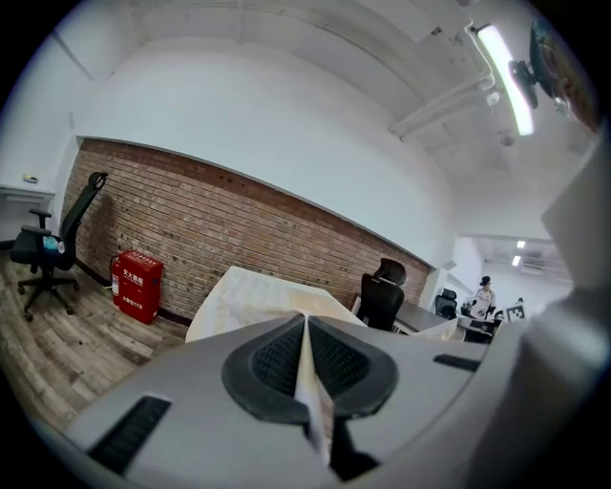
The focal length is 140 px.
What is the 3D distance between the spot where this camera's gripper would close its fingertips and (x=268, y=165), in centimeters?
118.5

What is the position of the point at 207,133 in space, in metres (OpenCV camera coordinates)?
(-0.777, -0.891, 0.846)

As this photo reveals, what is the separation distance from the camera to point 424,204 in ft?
5.614

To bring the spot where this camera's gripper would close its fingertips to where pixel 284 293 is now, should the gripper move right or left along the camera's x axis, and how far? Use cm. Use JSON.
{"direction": "left", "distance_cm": 13.5}

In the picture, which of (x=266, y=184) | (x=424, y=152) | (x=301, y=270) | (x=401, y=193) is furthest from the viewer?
(x=424, y=152)

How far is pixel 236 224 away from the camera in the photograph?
1.133 metres

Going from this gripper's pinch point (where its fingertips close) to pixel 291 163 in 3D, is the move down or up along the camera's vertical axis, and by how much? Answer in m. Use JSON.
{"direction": "up", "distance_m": 0.719}

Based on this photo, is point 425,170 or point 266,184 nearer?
point 266,184

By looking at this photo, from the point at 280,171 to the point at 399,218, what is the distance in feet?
4.685

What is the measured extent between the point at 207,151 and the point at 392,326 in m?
2.072

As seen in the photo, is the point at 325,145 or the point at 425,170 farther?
the point at 425,170

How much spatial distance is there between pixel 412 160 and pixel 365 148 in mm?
931

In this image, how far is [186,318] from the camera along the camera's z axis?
3.384 feet

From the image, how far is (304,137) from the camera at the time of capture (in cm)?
109.1

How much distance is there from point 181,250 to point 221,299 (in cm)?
86.2

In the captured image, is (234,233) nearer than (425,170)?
Yes

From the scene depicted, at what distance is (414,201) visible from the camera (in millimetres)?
1623

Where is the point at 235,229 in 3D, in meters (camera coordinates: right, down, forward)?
(-0.585, -0.129, 1.134)

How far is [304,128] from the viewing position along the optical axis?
1082 millimetres

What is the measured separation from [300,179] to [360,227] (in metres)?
0.835

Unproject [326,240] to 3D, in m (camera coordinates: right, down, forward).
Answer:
(0.201, -0.048, 1.402)

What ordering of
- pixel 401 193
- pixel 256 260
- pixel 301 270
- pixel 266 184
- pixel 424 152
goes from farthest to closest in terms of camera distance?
pixel 424 152 → pixel 401 193 → pixel 301 270 → pixel 256 260 → pixel 266 184

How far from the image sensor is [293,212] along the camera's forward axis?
127.6 cm

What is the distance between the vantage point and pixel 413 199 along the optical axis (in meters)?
1.613

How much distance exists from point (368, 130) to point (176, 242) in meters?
2.212

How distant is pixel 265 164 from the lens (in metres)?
1.028

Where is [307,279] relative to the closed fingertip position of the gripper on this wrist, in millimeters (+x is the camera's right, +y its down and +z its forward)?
(15, 280, 1270)
